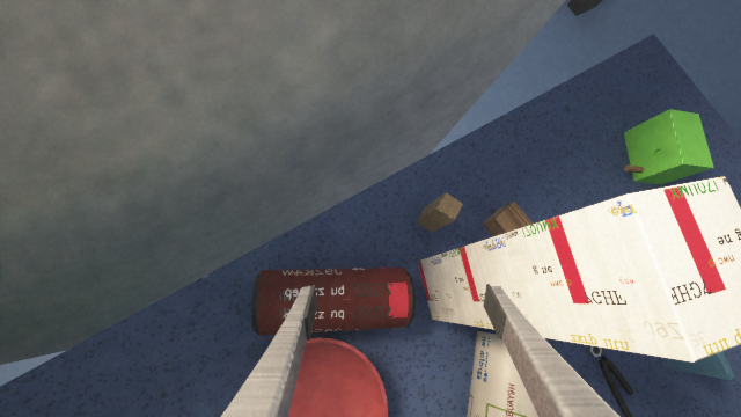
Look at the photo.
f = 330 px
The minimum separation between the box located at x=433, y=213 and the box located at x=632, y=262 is 2.7 centimeters.
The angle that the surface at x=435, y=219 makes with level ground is 90°.
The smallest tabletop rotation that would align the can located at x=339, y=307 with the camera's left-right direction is 2°.
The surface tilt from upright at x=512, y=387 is 58°.
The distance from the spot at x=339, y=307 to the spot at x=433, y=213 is 12.2 centimeters.
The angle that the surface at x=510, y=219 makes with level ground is 0°.
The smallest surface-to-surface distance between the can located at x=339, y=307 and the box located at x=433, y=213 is 5.6 centimeters.
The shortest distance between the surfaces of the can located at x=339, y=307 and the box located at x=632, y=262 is 2.4 centimeters.
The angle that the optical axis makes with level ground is 71°.
